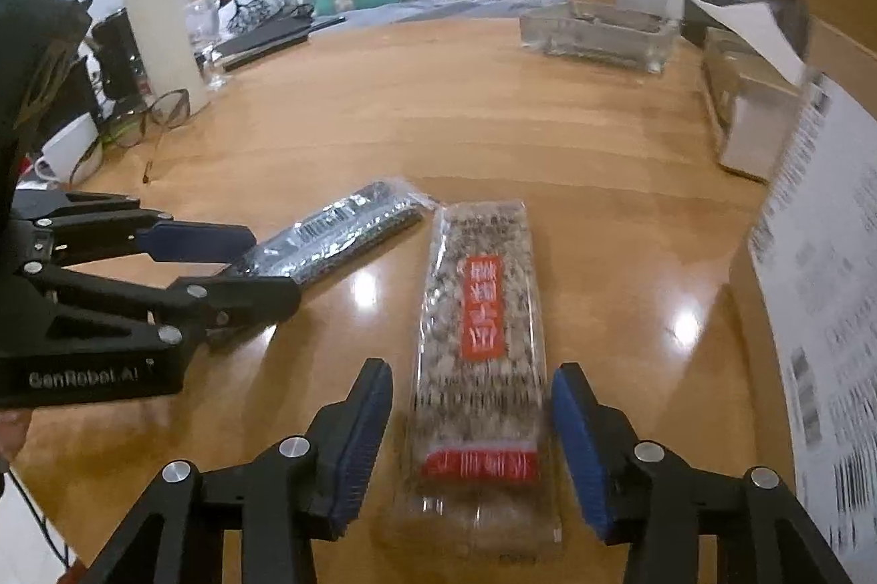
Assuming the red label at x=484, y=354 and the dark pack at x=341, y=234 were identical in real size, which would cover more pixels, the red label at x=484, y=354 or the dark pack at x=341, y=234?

the red label

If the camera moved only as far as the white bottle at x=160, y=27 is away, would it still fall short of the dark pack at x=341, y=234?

no

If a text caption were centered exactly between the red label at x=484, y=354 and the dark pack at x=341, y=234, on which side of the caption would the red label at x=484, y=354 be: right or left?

right

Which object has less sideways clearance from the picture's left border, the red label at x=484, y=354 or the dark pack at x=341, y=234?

the dark pack

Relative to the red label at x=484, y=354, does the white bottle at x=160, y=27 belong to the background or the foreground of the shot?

the background

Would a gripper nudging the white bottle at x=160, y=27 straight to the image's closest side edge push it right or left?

left

